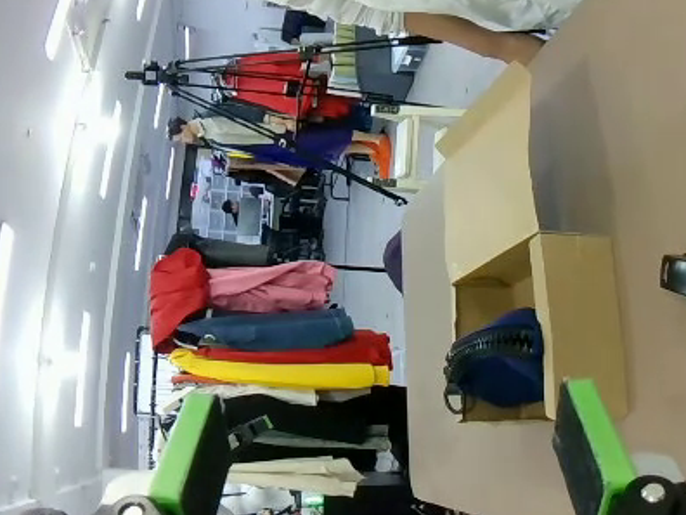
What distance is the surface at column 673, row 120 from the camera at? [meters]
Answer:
0.50 meters
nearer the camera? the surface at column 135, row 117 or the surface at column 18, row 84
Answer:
the surface at column 18, row 84
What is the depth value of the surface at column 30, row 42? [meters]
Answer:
3.35 meters
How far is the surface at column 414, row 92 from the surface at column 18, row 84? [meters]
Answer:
2.53 meters
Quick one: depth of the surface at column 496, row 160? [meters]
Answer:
0.69 meters
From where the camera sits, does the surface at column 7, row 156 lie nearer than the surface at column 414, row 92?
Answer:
yes
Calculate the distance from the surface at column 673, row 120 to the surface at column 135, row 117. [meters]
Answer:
5.41 meters
